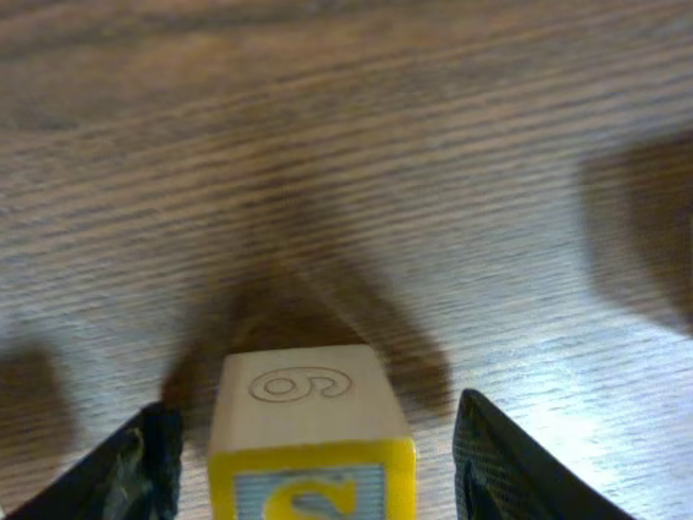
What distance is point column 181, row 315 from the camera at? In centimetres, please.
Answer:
Around 9.0 cm
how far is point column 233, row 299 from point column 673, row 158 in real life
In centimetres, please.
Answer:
Around 9.0 cm
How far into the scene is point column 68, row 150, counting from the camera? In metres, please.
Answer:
Around 0.079 m
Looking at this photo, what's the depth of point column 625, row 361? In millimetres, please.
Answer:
Around 108 mm
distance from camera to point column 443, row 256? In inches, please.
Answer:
Around 3.7 in
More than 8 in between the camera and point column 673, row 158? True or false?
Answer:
False
